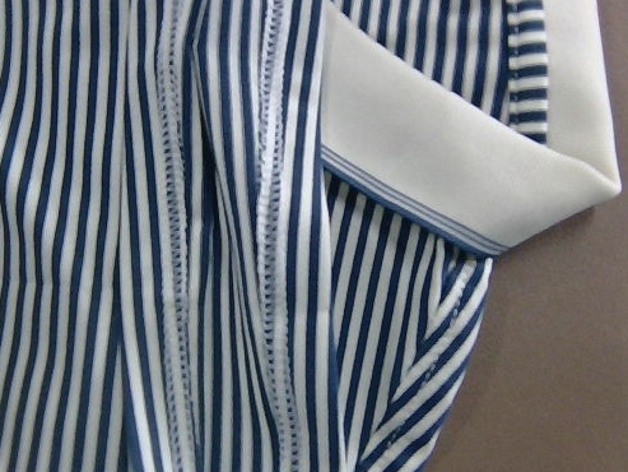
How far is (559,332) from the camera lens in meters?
0.182

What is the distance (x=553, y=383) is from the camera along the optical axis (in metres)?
0.180

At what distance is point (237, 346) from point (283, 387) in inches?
0.73

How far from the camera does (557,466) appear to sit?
0.582ft

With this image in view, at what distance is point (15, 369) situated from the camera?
17.4 centimetres

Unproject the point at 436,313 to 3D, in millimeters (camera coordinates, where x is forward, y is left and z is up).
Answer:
(176, -36, -23)

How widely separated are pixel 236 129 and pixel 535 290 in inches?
4.04

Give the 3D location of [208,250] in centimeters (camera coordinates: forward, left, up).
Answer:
(17.7, 3.2, -0.4)

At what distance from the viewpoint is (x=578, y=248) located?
184 millimetres

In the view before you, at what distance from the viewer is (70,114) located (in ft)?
0.606

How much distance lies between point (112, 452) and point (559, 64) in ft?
0.581

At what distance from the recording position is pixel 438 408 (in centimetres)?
17.6

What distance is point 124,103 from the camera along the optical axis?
0.183 metres

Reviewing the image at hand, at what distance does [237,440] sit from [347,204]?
0.078 m

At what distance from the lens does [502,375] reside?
0.181 meters

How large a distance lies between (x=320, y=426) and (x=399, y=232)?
0.063m

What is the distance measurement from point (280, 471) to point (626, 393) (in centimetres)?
10.4

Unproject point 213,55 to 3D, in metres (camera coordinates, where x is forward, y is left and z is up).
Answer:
(0.177, 0.031, 0.055)
